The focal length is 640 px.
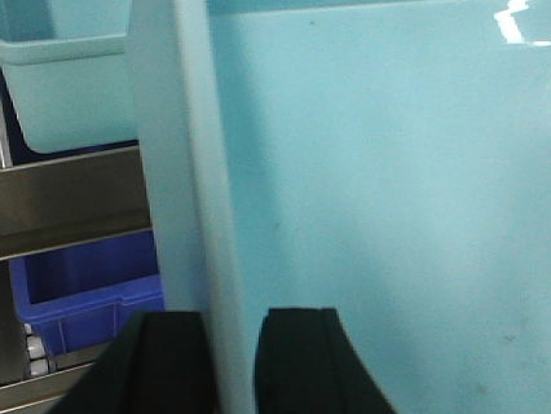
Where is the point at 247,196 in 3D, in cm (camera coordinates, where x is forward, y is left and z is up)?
(20.6, 0.9, 0.3)

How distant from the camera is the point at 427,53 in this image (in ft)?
0.751

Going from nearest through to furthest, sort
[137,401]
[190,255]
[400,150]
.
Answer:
[137,401] < [190,255] < [400,150]

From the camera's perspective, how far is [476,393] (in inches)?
8.26

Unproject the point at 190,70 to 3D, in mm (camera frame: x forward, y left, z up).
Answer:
(112, 15, 24)

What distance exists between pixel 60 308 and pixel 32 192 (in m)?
0.294

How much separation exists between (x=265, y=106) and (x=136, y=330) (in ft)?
0.403

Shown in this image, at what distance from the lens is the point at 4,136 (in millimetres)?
441

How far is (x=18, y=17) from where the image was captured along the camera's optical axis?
465 mm

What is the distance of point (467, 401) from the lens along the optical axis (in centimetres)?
20.8

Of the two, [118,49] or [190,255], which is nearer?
[190,255]

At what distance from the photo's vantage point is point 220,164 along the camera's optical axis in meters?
0.112

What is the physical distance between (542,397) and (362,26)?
13.4 cm

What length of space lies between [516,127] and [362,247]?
0.235 feet

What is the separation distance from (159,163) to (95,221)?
1.024 feet

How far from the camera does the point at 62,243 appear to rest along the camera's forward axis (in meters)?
0.450

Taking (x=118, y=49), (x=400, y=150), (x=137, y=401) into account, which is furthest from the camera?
(x=118, y=49)

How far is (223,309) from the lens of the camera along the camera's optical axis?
0.342 ft

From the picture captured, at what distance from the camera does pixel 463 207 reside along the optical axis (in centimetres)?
22.0

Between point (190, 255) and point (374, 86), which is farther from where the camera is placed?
point (374, 86)

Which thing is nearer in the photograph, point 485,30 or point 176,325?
point 176,325

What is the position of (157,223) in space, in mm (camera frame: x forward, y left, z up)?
(186, 35, -5)
